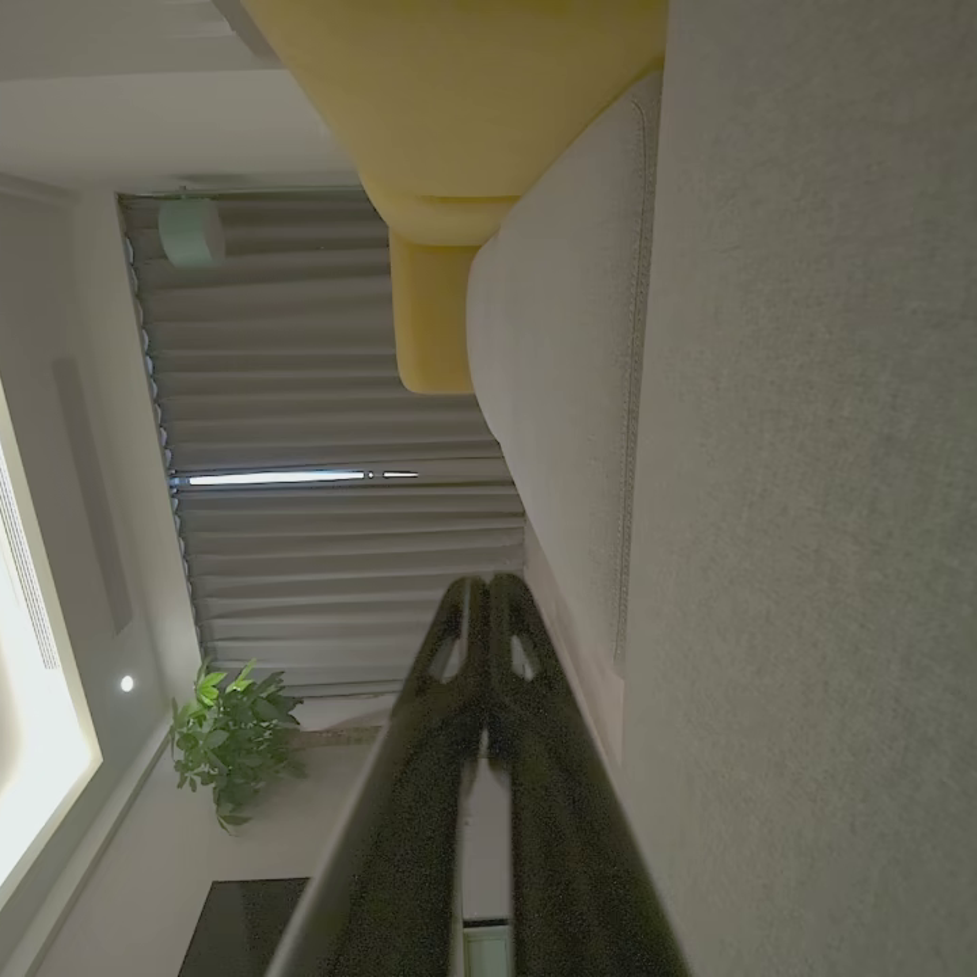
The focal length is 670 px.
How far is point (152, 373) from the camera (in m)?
3.62
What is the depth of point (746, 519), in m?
0.24
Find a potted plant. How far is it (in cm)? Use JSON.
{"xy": [235, 740], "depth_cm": 333.6}
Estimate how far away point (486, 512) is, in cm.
397.1
